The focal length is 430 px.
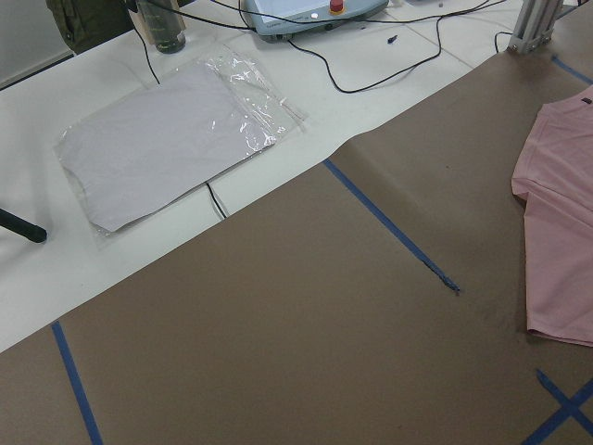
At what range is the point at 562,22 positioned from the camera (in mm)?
720

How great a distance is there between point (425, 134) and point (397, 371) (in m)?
0.337

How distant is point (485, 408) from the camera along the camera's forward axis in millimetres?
418

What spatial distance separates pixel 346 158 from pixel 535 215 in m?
0.249

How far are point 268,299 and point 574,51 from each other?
62.2cm

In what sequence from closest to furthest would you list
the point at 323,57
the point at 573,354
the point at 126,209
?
1. the point at 573,354
2. the point at 126,209
3. the point at 323,57

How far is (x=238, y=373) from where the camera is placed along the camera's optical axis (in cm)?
46.0

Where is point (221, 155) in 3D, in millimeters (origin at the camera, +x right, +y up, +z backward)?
(-134, 125, -770)

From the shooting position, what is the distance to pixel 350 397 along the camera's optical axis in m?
0.436

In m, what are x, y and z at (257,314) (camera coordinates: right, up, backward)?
(-0.046, -0.103, -0.494)

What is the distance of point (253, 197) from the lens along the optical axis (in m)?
0.716

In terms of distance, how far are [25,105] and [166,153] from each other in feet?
1.250

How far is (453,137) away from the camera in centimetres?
60.8

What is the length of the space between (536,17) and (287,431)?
66.0 centimetres

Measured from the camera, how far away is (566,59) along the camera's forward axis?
0.671 m

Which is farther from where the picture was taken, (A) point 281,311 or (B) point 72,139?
(B) point 72,139

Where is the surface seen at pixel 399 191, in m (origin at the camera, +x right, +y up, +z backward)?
(0.135, 0.044, -0.566)

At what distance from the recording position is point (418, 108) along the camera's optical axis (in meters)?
0.647

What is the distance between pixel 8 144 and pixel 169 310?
0.597 meters

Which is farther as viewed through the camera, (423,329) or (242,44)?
(242,44)

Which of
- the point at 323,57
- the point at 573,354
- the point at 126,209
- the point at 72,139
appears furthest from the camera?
the point at 323,57

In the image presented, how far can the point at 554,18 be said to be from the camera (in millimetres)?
651

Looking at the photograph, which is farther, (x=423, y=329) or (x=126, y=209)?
(x=126, y=209)
